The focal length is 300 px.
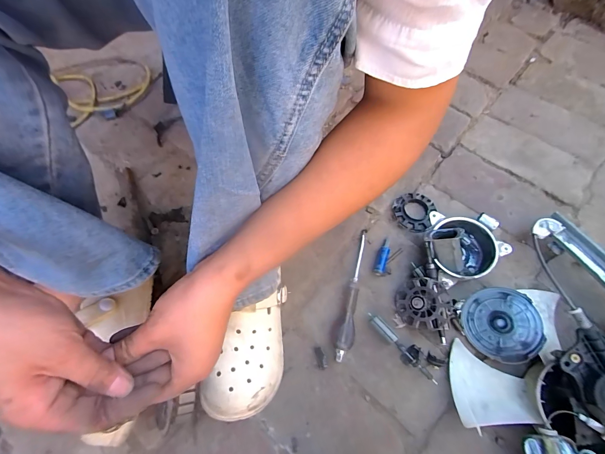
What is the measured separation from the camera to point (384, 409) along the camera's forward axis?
1.341ft

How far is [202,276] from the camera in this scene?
22.9 centimetres

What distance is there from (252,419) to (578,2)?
1.196 m

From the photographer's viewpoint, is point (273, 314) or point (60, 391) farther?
point (273, 314)

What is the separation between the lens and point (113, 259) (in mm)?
299

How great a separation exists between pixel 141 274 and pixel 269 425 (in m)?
0.264

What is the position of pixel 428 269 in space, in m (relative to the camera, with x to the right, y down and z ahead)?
(0.197, 0.067, 0.468)

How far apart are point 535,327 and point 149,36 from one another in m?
0.989

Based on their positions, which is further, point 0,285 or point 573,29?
point 573,29

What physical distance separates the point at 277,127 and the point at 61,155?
0.747ft

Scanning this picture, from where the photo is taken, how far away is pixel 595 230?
542 millimetres

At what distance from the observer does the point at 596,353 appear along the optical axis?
36.2cm

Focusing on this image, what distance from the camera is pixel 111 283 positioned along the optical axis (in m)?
0.319

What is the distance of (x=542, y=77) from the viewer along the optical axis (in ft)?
2.324

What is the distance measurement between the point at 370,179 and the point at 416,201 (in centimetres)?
35.6

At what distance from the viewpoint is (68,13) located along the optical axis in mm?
248

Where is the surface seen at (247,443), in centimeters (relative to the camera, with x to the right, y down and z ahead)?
(-7.3, 28.6, 39.6)

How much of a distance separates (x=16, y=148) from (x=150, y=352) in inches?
7.95

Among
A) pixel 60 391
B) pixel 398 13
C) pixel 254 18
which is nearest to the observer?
pixel 254 18

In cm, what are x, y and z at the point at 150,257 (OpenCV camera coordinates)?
(-17.1, 3.5, 33.5)

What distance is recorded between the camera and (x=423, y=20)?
170 mm

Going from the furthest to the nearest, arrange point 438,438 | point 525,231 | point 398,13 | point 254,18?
point 525,231
point 438,438
point 398,13
point 254,18
